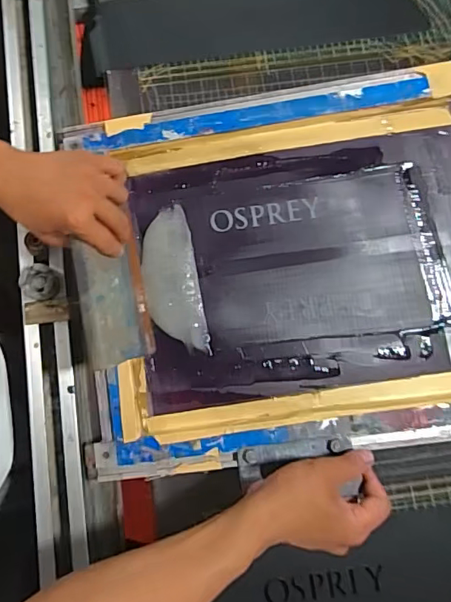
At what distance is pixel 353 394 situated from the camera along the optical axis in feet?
1.814

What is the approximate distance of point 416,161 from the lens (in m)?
0.564

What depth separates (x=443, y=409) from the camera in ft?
1.743

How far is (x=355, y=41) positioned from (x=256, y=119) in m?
0.204

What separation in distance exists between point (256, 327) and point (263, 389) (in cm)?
6.7

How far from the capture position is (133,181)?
559 millimetres

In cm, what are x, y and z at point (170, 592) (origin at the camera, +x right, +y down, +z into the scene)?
(-4.6, 20.7, 39.2)

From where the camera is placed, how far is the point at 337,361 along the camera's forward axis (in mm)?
557

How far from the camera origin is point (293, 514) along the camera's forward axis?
1.471 feet

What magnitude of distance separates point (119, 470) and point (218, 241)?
26.9cm

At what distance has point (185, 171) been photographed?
0.562 meters

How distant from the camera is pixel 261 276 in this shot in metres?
0.560

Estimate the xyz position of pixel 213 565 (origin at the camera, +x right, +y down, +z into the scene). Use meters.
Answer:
(-0.015, 0.196, 0.412)

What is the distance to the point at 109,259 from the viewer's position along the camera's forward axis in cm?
46.3

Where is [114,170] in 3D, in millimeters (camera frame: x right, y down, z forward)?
(-108, -129, 430)
